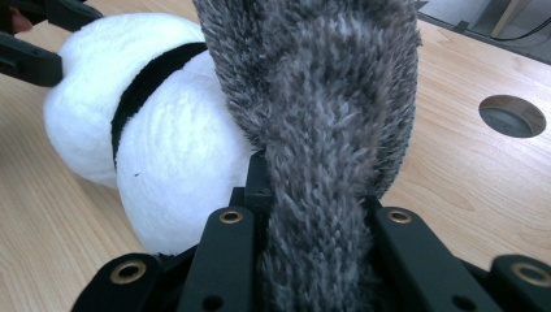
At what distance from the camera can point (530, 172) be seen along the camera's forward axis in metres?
0.21

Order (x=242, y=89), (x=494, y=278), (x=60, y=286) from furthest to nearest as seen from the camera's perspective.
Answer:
(x=60, y=286), (x=242, y=89), (x=494, y=278)

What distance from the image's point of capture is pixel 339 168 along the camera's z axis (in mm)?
74

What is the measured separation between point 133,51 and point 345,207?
0.16 m

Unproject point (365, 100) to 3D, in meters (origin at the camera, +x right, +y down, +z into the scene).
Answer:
(0.025, -0.015, 0.076)

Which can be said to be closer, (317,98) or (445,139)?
(317,98)

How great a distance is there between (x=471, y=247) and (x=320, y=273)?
6.88 inches

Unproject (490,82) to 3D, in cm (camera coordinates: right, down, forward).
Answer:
(20.6, -7.0, 26.8)

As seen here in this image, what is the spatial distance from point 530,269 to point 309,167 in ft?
0.17

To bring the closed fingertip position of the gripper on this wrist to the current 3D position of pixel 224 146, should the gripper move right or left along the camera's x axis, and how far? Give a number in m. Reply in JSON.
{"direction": "left", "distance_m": 0.028}

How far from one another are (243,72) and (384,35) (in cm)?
4.3

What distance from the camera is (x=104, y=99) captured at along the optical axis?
16.2 centimetres

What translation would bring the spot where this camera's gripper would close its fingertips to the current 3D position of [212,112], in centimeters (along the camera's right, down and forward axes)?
(-3.4, -2.4, 0.1)

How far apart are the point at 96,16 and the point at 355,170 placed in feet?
0.77

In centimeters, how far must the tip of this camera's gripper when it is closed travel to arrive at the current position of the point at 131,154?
8.5

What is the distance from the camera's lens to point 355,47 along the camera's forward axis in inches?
2.86

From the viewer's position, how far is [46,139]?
0.28m

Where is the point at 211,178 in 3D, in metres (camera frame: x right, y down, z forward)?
(-0.024, 0.009, 0.107)

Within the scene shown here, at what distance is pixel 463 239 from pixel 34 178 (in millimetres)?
356

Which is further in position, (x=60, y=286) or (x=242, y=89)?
(x=60, y=286)

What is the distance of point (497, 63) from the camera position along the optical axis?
281mm

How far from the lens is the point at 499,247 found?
187 mm

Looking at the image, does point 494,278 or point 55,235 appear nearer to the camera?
point 494,278

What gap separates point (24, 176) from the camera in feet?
0.85

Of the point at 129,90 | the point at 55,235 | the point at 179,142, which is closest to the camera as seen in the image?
the point at 179,142

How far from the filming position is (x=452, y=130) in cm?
24.2

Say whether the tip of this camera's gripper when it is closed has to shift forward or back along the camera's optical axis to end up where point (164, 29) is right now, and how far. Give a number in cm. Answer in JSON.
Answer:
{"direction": "forward", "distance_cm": 6.3}
